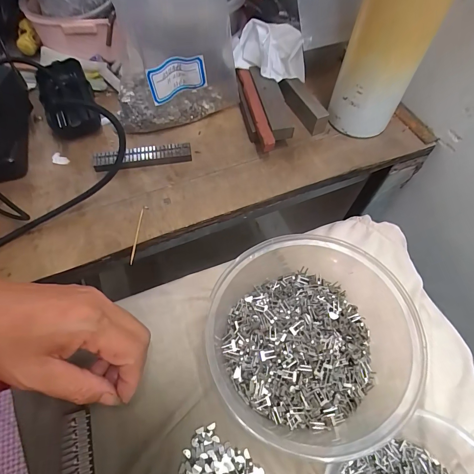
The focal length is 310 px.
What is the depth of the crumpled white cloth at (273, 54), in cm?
35.0
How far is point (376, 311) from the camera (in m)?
0.198
